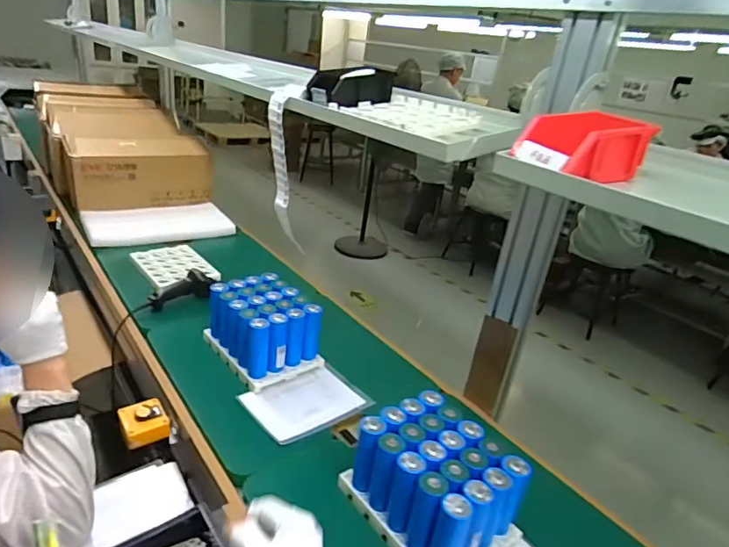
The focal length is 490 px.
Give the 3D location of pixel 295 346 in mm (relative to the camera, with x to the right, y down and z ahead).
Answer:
(-150, 158, 1060)

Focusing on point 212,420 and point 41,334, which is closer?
point 41,334

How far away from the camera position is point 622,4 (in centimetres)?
72.1

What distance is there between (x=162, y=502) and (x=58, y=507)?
19.8cm

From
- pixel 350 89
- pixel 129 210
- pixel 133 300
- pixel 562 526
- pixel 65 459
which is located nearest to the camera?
pixel 65 459

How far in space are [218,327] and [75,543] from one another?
480 mm

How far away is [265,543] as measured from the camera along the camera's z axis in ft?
1.354

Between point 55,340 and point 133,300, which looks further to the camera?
point 133,300

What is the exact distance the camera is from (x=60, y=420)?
0.698m

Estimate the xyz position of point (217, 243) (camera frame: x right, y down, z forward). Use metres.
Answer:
(-0.529, -0.107, 1.751)

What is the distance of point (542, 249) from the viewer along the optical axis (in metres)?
0.913

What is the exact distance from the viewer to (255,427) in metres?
0.921

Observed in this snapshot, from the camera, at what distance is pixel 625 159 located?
2.124 feet

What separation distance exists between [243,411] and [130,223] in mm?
993

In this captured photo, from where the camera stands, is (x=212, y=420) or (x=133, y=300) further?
(x=133, y=300)

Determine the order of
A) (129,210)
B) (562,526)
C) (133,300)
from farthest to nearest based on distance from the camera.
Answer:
(129,210) → (133,300) → (562,526)

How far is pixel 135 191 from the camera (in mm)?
1777

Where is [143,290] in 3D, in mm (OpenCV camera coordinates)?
(-600, 46, 1318)

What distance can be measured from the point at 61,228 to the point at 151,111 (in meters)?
0.701

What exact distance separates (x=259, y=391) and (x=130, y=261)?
72.0 centimetres

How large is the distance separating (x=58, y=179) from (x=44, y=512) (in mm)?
1742

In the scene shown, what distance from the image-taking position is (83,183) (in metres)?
1.679

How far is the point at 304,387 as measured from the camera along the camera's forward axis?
3.485 feet
